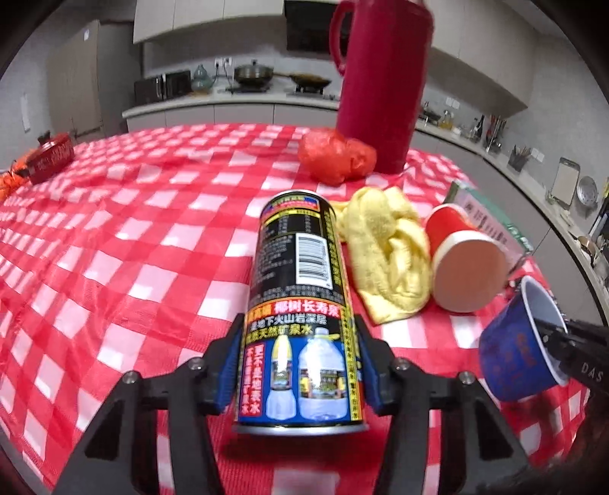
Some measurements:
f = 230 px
More than 10 inches between the camera and the spot at x=402, y=249? -> No.
Tell me which of the spot at x=189, y=253 and the spot at x=257, y=386 is more distant from the lens. -> My answer is the spot at x=189, y=253.
Please verify whether the lens is less than 40 inches from the spot at x=297, y=131. -> Yes.
